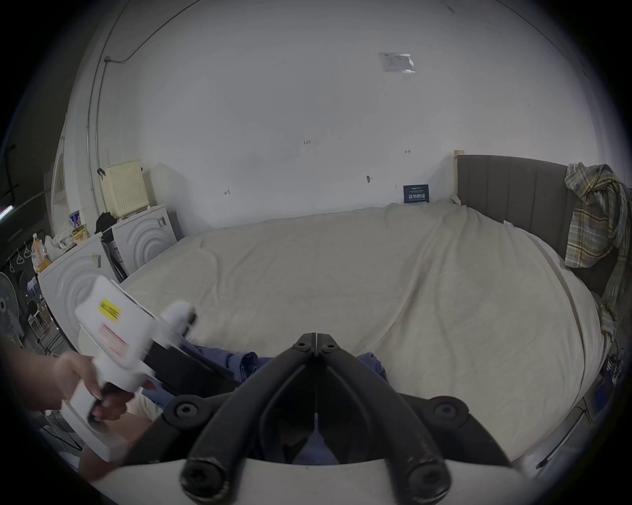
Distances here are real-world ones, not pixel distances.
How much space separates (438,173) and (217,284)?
132.6cm

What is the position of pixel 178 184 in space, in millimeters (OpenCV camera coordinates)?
(-1165, -580, 1245)

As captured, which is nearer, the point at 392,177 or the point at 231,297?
the point at 231,297

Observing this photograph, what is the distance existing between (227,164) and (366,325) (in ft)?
4.36

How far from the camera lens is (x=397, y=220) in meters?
0.77

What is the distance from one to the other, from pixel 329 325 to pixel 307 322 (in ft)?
0.15

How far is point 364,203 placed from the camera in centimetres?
113.6

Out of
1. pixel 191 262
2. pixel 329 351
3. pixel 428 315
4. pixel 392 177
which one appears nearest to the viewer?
pixel 329 351

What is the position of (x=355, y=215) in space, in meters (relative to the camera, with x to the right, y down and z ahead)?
(0.208, -0.196, 0.956)

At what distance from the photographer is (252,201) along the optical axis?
123.1 cm

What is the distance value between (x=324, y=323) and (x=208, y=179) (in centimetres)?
138.3

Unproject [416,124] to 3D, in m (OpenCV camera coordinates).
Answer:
(0.614, -0.785, 0.864)

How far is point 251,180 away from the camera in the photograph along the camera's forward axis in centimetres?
117.0

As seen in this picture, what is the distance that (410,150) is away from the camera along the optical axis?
3.098ft

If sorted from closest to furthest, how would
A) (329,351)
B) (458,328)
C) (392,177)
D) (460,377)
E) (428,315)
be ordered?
(329,351) < (460,377) < (458,328) < (428,315) < (392,177)

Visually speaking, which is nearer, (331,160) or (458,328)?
(458,328)

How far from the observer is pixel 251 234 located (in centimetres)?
95.2

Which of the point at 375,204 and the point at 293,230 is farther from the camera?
the point at 375,204

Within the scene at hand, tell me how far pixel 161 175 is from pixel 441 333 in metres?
2.07

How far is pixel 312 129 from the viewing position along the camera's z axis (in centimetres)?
98.1

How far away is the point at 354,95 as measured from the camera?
847 mm

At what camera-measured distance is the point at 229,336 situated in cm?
33.4

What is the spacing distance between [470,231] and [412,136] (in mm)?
742
